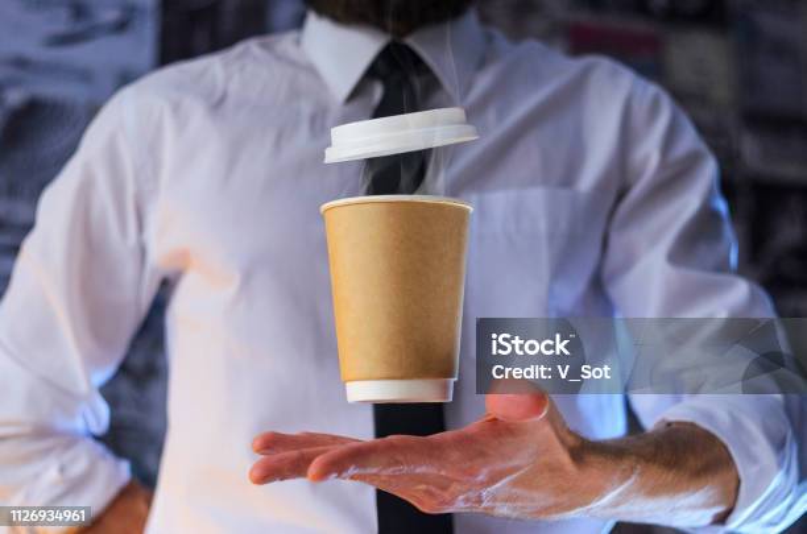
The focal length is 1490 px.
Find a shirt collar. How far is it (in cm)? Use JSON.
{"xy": [368, 41], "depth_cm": 119.4}
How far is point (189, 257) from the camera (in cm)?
129.7
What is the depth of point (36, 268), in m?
1.34
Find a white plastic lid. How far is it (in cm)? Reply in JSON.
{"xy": [398, 135], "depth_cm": 84.4}
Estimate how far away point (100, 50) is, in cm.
166.5
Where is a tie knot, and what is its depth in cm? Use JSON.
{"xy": [397, 63], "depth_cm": 114.7}
